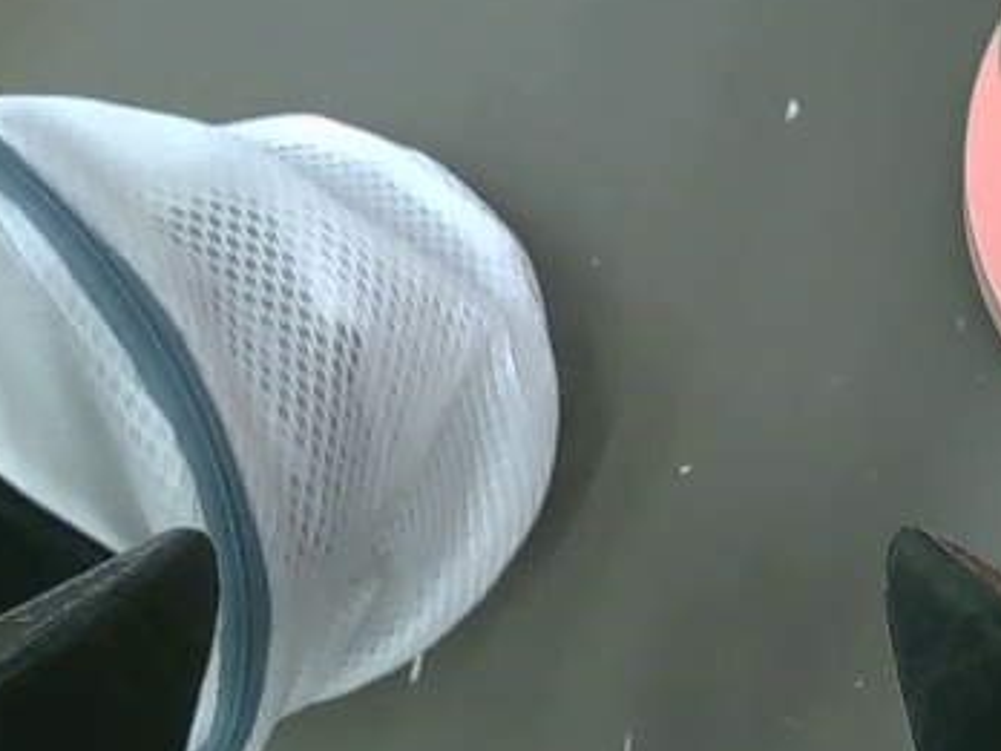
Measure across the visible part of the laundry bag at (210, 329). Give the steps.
Real size: about 15.3 cm
Endpoints: (33, 99), (443, 632)
Size in pixels = sqrt((443 - 33)^2 + (632 - 99)^2) = 672 px
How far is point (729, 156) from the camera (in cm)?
31.8
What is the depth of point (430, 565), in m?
0.279
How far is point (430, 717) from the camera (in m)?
0.300
